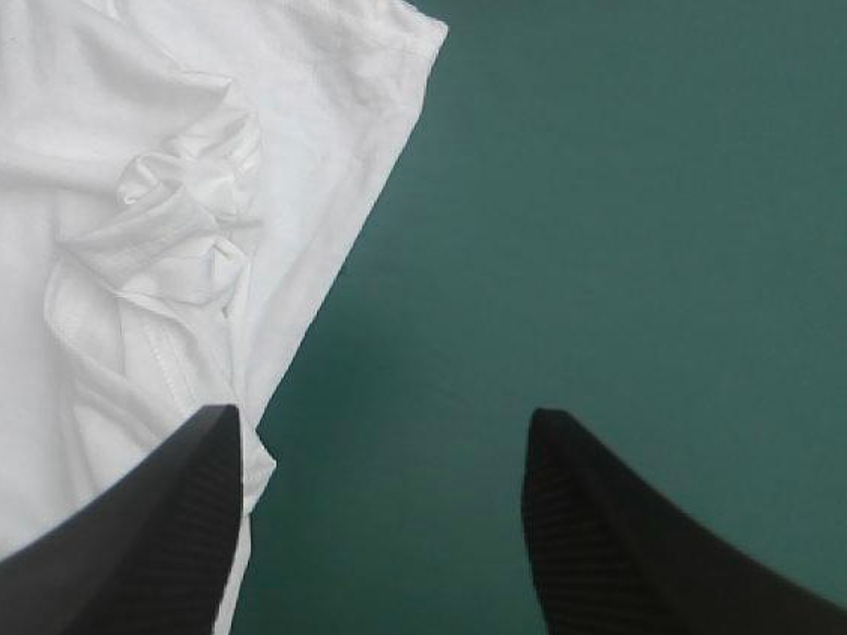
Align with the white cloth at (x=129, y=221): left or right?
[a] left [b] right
a
